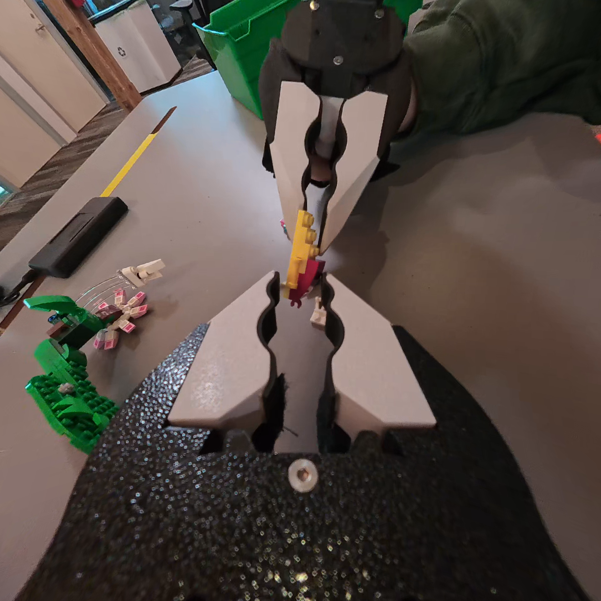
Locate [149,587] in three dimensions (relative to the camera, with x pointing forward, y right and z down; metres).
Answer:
(0.037, -0.022, 0.042)

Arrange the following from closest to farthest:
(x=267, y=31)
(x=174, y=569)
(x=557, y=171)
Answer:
(x=174, y=569) < (x=557, y=171) < (x=267, y=31)

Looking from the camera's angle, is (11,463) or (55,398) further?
(11,463)

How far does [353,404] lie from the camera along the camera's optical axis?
67mm

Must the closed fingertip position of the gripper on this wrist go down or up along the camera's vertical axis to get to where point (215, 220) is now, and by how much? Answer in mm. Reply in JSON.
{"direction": "up", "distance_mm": 77}

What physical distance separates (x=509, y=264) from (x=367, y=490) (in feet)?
0.598

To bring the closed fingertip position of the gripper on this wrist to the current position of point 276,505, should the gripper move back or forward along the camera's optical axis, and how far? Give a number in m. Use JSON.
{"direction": "back", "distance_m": 0.106}

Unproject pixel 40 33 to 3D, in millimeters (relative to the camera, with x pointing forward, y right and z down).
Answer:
(3168, -3270, -3348)

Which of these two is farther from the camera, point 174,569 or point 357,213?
point 357,213

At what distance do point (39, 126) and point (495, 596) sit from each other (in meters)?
5.015

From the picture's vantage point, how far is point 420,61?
20.0 centimetres

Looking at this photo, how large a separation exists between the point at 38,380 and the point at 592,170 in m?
0.402

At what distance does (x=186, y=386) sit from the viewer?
0.234ft

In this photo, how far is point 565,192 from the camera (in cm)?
18.2

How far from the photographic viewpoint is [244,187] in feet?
1.012

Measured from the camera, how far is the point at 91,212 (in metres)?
0.342

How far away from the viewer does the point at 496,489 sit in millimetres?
52

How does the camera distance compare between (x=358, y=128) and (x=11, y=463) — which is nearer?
(x=358, y=128)

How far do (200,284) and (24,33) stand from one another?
17.453 ft

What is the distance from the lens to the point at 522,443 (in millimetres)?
119

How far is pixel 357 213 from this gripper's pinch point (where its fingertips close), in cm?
11.3

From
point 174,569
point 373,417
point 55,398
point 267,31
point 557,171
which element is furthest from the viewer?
point 267,31

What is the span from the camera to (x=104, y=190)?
42.6 centimetres

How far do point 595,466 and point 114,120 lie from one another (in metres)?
4.796

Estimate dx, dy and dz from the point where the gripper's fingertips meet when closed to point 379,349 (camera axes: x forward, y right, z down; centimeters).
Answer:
(-6.8, 2.6, 3.2)

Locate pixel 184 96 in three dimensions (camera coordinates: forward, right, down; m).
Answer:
(0.589, -0.272, -0.476)

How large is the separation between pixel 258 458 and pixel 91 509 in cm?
3.2
